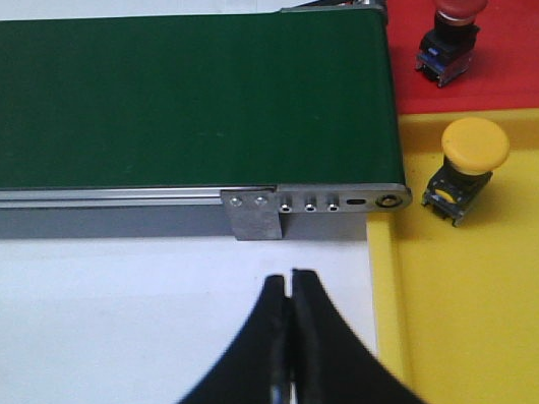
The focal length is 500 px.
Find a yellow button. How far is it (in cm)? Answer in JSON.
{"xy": [474, 141], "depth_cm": 29.6}
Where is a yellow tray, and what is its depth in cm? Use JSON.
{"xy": [496, 304], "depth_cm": 32.1}
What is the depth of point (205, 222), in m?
0.366
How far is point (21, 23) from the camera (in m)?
0.381
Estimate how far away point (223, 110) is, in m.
0.330
